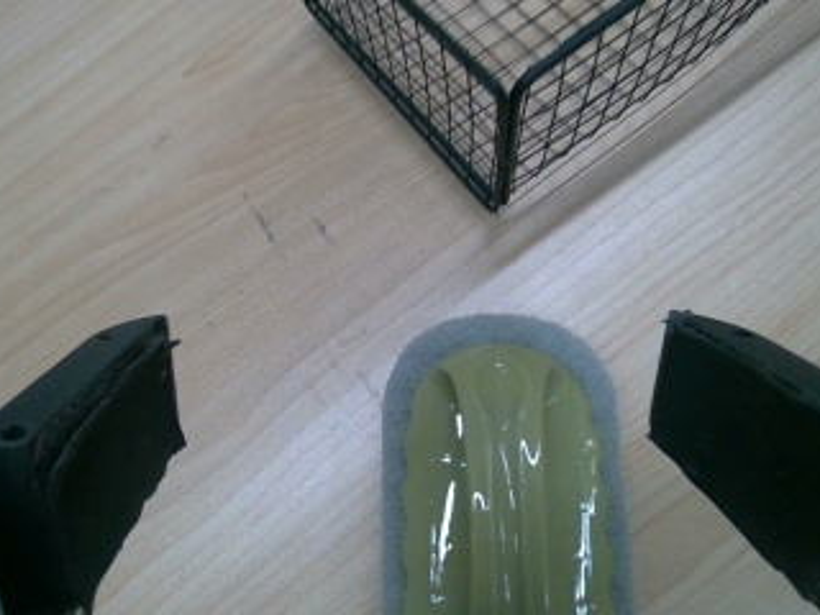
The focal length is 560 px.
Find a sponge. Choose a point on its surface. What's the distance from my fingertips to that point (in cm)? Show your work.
Where the fingertips would meet: at (403, 344), depth: about 11.4 cm
Sponge: at (421, 385), depth: about 19.6 cm
Forward = object depth - fingertip depth = 19.6 - 11.4 = 8.2 cm
Right of the fingertips: about 1.3 cm
Down from the fingertips: about 2.0 cm
Total distance = sqrt(forward^2 + right^2 + down^2) = sqrt(8.2^2 + 1.3^2 + 2.0^2) = 8.5 cm
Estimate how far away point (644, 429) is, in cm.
19.8
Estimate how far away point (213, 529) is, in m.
0.219
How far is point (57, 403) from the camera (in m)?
0.066
